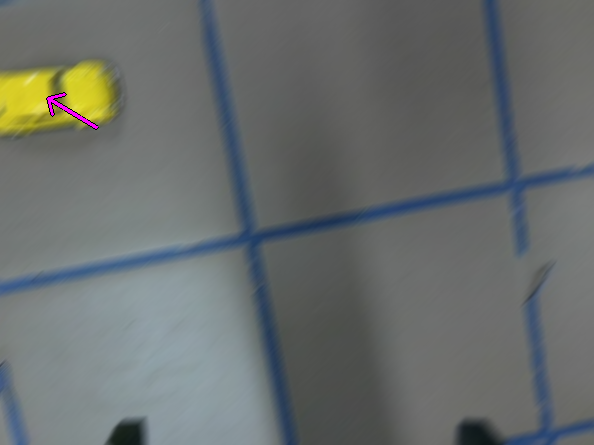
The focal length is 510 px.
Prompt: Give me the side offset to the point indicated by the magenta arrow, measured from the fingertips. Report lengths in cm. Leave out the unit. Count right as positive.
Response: -18.0

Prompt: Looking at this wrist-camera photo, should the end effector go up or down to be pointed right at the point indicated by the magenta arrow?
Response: up

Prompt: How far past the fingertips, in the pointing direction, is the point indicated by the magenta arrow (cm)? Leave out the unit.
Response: 26.6

